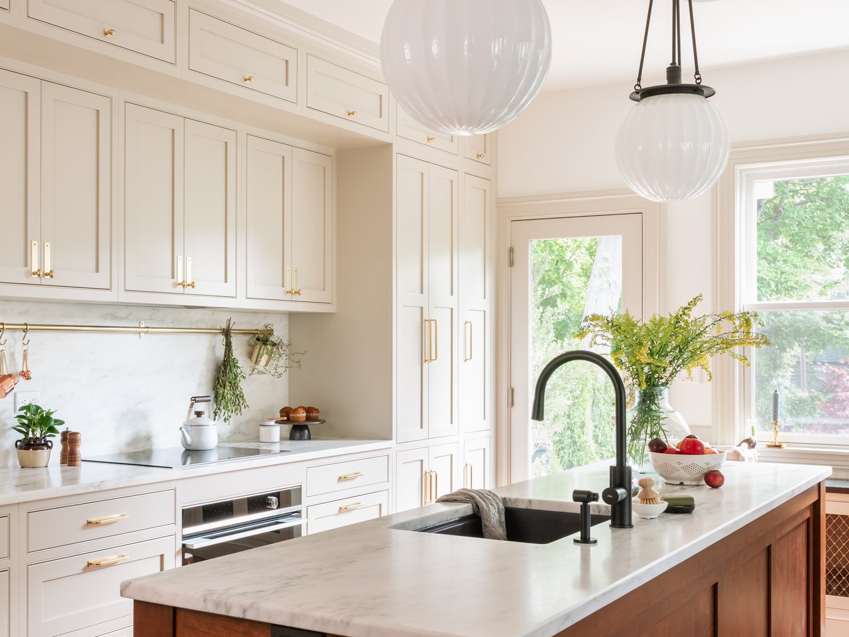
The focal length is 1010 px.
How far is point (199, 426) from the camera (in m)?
4.238
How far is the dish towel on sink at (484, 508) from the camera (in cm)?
272.3
